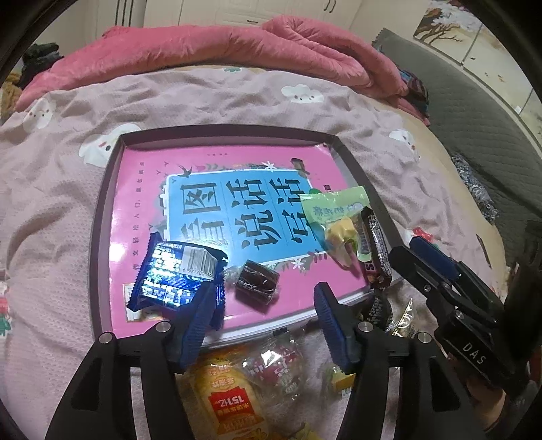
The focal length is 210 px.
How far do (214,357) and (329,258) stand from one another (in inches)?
5.59

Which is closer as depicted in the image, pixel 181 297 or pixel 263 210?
pixel 181 297

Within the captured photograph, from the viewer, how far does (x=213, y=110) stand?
0.271 meters

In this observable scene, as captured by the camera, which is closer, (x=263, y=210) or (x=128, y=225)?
(x=128, y=225)

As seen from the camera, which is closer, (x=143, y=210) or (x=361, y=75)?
(x=143, y=210)

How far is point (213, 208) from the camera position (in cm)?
19.8

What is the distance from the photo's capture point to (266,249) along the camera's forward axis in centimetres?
19.0

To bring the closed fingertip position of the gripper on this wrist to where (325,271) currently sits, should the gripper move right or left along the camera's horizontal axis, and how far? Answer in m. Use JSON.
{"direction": "right", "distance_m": 0.057}

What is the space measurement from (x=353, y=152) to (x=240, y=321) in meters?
0.306

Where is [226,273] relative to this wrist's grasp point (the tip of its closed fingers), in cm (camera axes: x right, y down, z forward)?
(-3.1, -0.2, 3.0)

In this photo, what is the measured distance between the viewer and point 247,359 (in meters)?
0.109

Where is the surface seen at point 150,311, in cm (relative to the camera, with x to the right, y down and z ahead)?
(-9.0, 6.2, 13.5)

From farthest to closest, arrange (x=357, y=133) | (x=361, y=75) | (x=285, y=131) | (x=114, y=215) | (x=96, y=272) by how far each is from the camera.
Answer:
(x=361, y=75)
(x=357, y=133)
(x=285, y=131)
(x=114, y=215)
(x=96, y=272)

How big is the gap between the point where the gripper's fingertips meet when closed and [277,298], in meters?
0.045

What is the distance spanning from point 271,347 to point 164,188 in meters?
0.177

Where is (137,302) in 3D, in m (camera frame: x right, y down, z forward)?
(-0.089, 0.048, 0.118)

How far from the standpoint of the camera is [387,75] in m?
0.657

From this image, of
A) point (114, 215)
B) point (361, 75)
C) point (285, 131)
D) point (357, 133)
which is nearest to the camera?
point (114, 215)

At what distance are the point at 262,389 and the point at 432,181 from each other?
0.530 m

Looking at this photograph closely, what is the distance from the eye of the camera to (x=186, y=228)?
18.0cm

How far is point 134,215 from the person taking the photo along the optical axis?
17.0 centimetres

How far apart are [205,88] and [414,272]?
38.7 cm

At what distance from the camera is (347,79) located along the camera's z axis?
1.919 feet

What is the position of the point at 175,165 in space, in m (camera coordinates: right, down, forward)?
(-0.102, -0.074, 0.211)

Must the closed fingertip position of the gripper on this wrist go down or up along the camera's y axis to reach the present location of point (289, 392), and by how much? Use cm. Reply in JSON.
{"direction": "down", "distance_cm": 7.3}

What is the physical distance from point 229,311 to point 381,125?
0.534 m

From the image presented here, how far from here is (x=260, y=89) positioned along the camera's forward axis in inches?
12.31
